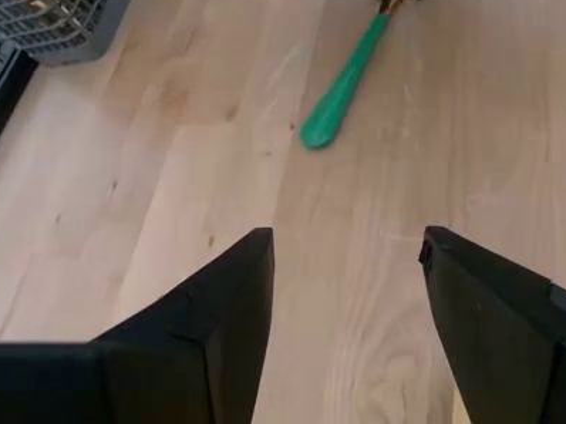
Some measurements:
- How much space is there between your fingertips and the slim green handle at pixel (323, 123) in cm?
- 17.1 cm
